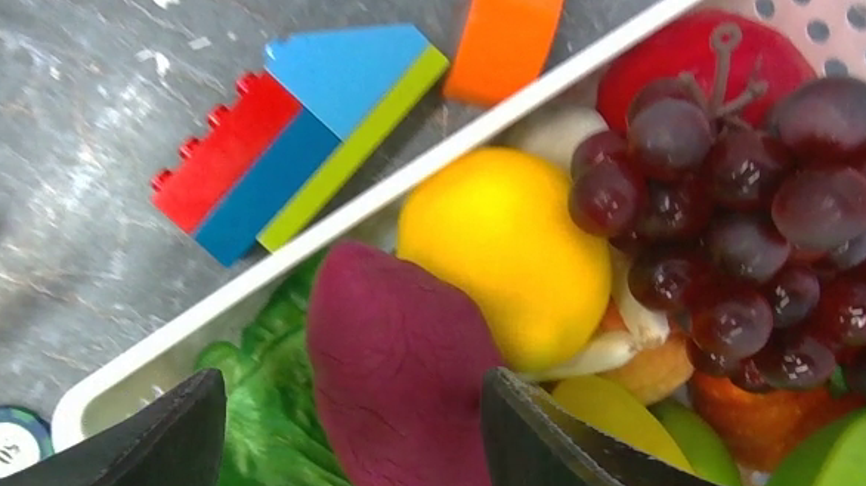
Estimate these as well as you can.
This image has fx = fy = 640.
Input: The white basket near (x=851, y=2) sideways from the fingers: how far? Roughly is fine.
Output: Right 156mm.
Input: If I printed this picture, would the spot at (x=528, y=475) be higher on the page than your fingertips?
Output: No.
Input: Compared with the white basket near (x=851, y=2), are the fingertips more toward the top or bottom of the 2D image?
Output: Bottom.
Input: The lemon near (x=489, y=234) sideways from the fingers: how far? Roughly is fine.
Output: Right 39mm.
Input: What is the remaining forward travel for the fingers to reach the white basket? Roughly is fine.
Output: Approx. 119mm.
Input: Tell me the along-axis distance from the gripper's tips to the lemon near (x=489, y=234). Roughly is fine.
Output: Approx. 51mm.
